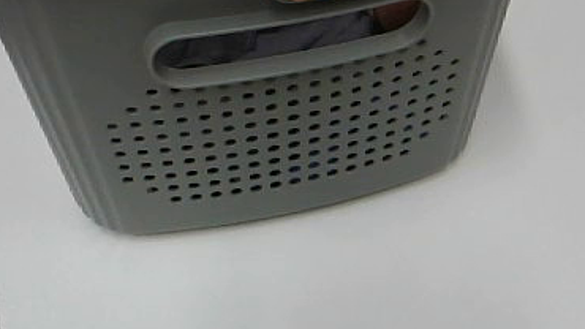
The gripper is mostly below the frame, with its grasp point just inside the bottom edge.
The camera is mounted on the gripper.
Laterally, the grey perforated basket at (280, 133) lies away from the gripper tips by 0.9 centimeters to the left.
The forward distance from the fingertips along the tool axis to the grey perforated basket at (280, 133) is 24.2 centimeters.
